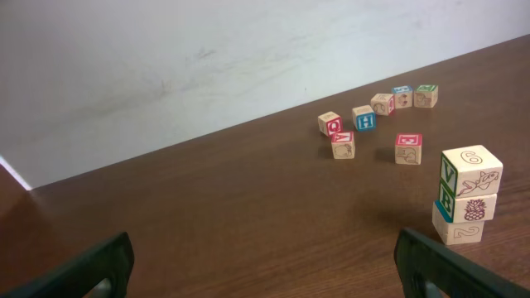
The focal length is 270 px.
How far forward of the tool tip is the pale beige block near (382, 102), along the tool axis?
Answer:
15.3 in
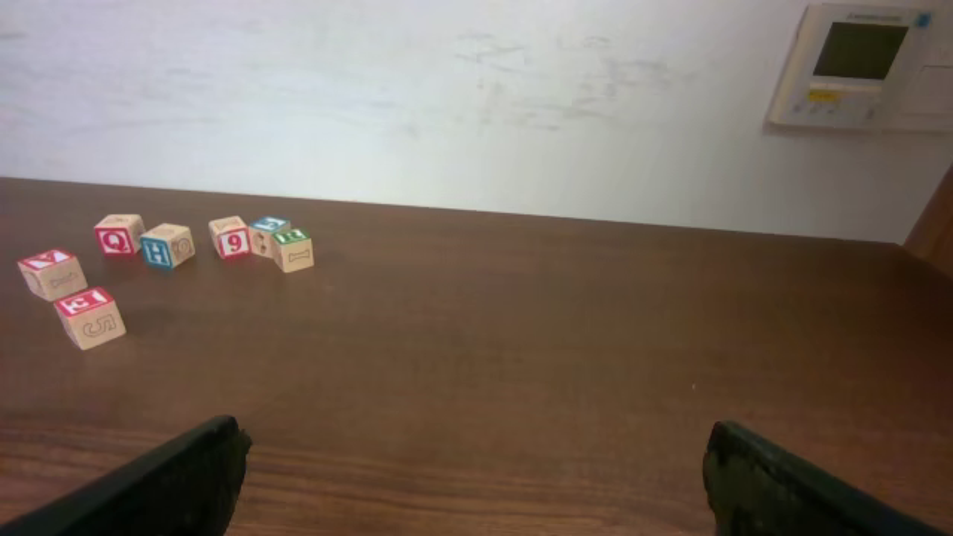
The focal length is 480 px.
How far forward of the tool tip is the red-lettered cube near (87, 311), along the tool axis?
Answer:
9.0 in
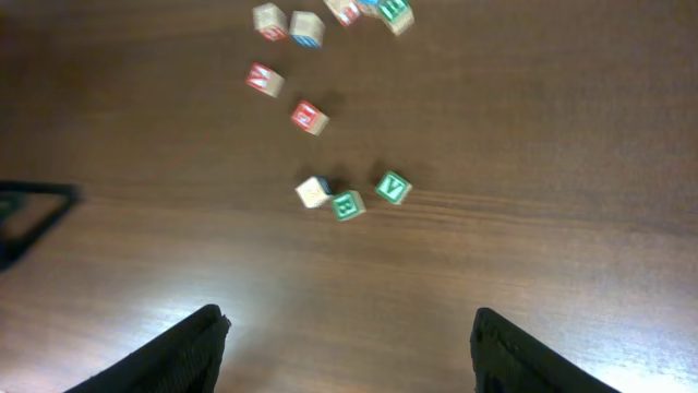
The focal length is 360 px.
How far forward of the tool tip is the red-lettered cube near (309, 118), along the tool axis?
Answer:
15.1 in
